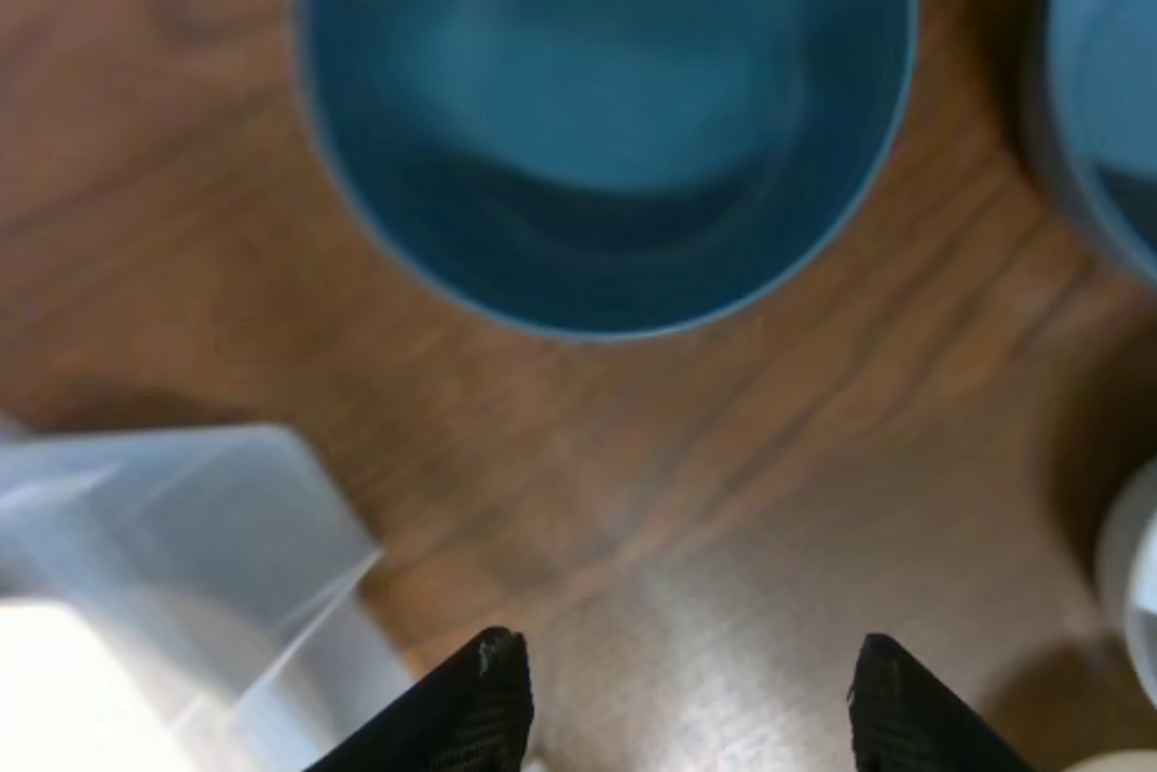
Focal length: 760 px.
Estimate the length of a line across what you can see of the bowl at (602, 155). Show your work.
True size ≈ 14.8 cm
Edges: (330, 169), (878, 169)
Size in pixels = 878 - 330 = 548 px
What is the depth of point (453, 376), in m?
0.277
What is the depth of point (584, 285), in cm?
25.3
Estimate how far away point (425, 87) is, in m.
0.254
